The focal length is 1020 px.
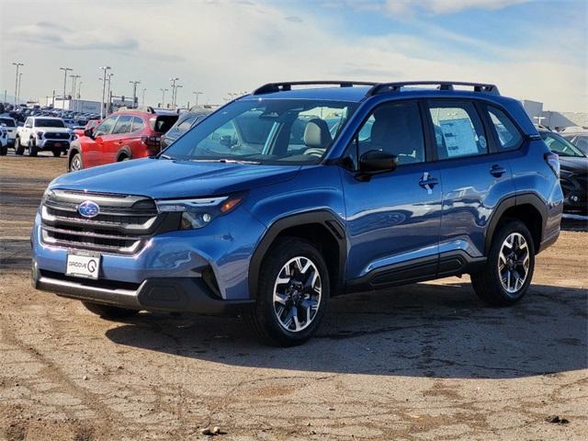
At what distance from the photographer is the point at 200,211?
21.4 feet

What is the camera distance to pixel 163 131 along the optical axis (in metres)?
20.9

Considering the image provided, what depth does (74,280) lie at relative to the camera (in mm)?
6797

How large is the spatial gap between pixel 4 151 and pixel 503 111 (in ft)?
111

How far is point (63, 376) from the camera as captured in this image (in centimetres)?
606

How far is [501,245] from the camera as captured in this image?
8773 millimetres

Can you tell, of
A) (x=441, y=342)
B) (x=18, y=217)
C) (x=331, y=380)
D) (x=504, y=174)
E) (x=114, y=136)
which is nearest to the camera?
(x=331, y=380)

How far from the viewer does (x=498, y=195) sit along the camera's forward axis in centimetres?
869

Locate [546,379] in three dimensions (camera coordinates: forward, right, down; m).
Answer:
(6.52, 1.61, 1.02)

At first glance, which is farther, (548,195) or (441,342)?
(548,195)

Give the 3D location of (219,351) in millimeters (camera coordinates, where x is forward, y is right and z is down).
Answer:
(6875, -505, 883)

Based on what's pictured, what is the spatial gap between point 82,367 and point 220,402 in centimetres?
112

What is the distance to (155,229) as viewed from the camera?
255 inches

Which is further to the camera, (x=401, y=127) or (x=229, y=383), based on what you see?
(x=401, y=127)

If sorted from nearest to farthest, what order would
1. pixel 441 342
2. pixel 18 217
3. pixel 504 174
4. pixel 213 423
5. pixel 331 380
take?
pixel 213 423 < pixel 331 380 < pixel 441 342 < pixel 504 174 < pixel 18 217

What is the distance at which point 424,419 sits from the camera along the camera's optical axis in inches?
216

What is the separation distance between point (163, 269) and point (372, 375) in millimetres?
1474

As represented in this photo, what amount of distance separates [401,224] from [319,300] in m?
1.03

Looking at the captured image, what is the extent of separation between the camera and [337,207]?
7.21 m

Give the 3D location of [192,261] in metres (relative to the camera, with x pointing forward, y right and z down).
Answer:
(6.43, -0.64, 0.26)

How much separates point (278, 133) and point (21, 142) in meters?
36.0

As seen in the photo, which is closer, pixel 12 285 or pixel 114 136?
pixel 12 285

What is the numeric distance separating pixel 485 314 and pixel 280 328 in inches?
98.0
